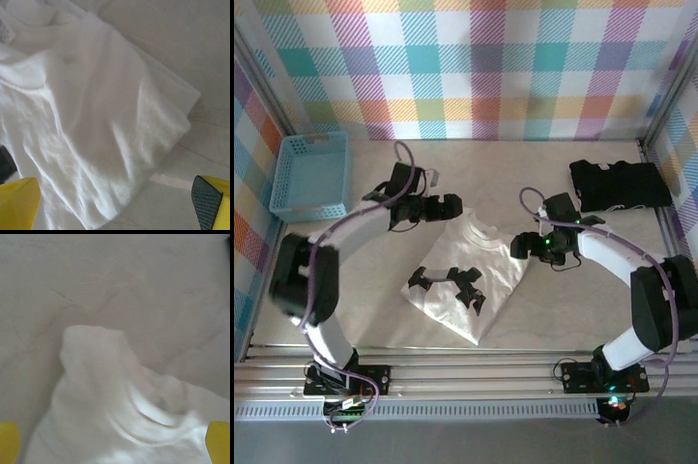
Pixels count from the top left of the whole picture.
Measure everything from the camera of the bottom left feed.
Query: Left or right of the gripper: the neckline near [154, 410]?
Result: Right.
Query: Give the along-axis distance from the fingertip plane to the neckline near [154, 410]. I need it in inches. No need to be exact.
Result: The neckline near [154, 410]: 4 inches.
